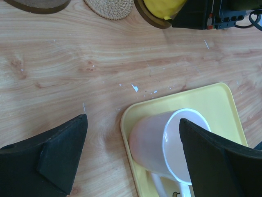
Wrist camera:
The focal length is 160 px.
What's the remaining forward stroke to the yellow tray at pixel column 213, row 106? I need it in centimeters.
Answer:
14.3 cm
What's the remaining forward stroke to the dark wooden coaster at pixel column 148, row 17? I need it in centimeters.
Answer:
24.0 cm
The dark wooden coaster at pixel column 148, row 17, relative to the gripper: left side or right side?
Answer:
Right
